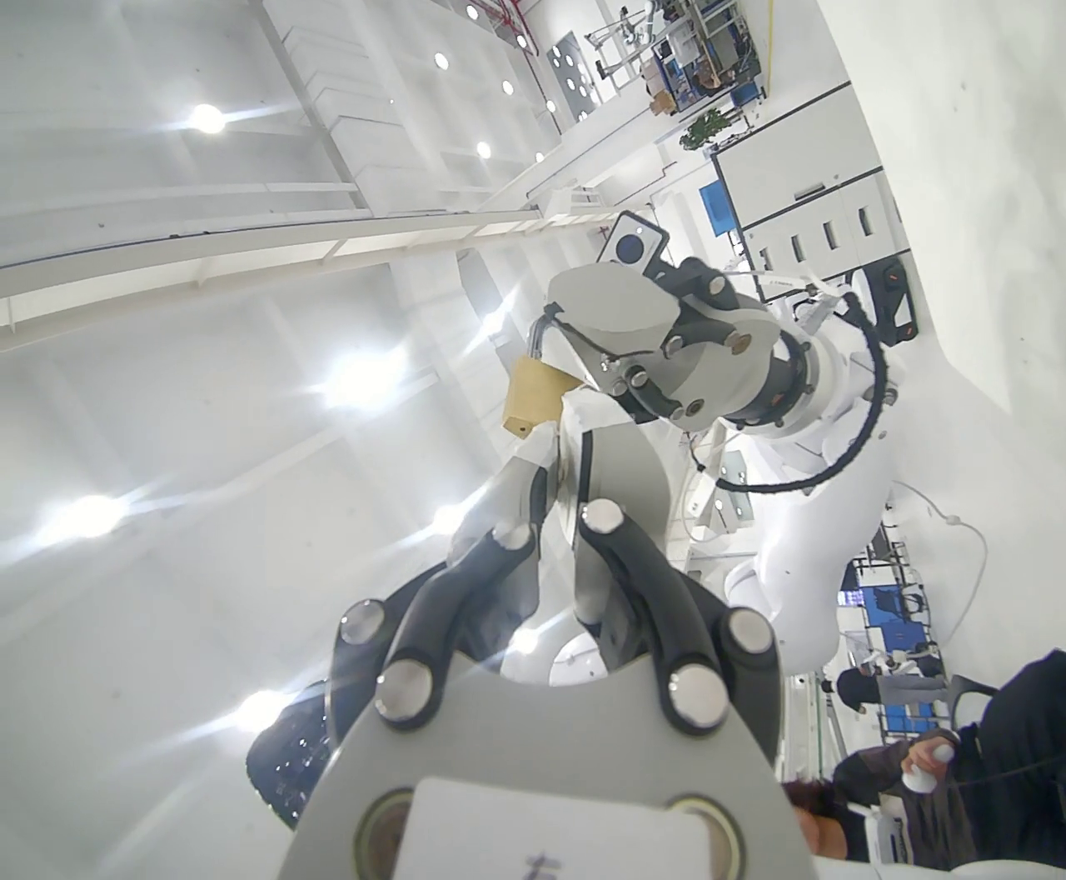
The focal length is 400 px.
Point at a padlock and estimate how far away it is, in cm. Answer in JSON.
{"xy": [539, 397], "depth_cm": 16.8}
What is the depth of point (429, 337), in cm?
381.1
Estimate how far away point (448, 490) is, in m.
3.820
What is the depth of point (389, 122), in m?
3.818
